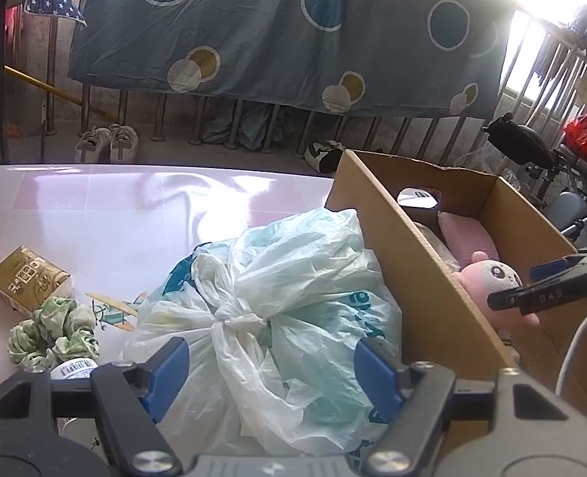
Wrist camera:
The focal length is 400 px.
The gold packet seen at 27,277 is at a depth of 12 in.
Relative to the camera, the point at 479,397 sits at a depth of 3 in.
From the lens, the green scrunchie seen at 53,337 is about 11 in away.
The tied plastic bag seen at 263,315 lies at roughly 11 in from the camera.
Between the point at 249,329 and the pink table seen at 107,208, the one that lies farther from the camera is the pink table seen at 107,208.
